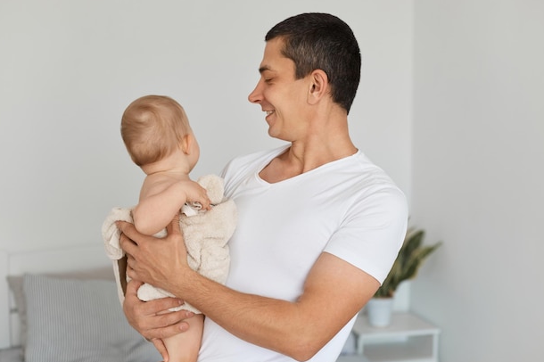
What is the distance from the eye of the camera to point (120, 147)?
3136 mm

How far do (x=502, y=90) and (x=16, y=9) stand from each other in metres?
2.12

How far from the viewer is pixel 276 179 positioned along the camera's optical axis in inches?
65.9

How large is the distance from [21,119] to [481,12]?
2062 millimetres

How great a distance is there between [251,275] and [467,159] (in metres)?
1.72

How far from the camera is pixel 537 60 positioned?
2468 mm

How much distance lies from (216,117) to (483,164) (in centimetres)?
126

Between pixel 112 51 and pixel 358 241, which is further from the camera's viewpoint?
pixel 112 51

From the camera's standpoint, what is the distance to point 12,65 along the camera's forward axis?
9.85 feet

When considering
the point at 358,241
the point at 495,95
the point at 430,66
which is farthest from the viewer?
the point at 430,66

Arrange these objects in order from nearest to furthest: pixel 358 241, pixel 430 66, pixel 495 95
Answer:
pixel 358 241
pixel 495 95
pixel 430 66

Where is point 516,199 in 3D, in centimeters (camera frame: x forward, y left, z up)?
(261, -95, -7)

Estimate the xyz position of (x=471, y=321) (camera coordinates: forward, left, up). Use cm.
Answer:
(295, -87, -61)

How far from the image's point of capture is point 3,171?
3.02 m

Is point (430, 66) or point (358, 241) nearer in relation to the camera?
point (358, 241)

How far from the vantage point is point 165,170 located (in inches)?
64.1

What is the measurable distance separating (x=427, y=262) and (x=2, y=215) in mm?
2025

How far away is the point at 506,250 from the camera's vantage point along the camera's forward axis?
2.68m

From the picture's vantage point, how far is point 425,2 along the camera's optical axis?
3.35 meters

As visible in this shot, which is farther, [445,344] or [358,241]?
[445,344]

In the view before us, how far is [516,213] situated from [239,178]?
4.37 ft

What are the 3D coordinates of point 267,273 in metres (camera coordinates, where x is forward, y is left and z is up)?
(1.51, 0.01, -0.21)

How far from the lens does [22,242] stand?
3.07m
